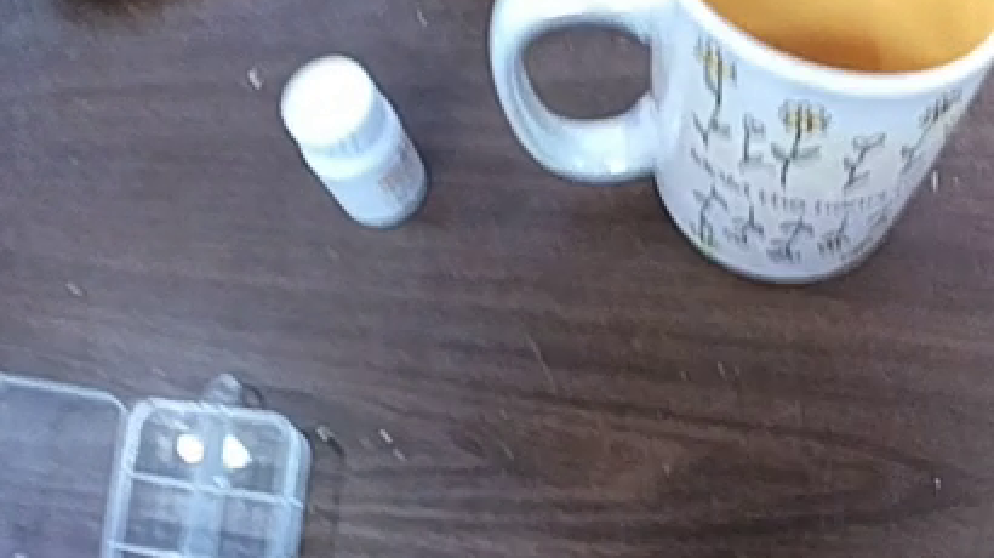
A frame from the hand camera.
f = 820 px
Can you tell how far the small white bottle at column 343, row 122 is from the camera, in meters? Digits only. 0.234
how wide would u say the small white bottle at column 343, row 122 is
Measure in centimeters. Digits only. 3.0
